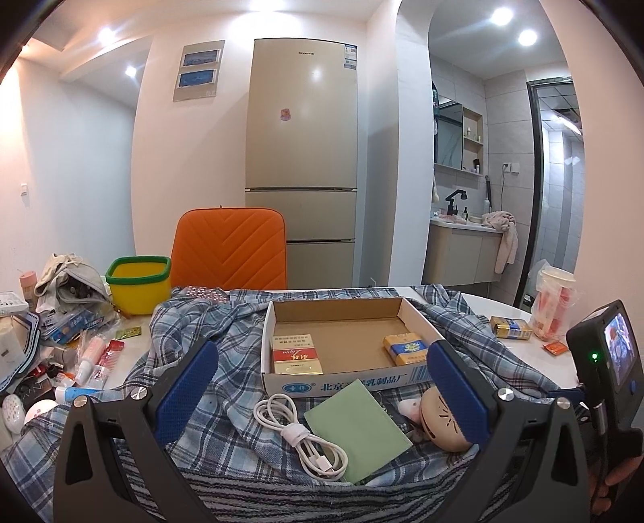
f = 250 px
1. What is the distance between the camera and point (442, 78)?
144.2 cm.
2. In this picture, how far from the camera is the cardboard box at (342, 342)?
36.8 cm.
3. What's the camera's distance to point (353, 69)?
92.6 cm.
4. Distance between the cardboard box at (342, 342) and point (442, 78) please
226.9 cm.
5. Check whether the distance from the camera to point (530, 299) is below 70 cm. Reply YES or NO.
NO.
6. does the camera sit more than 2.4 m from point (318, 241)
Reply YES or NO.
NO.
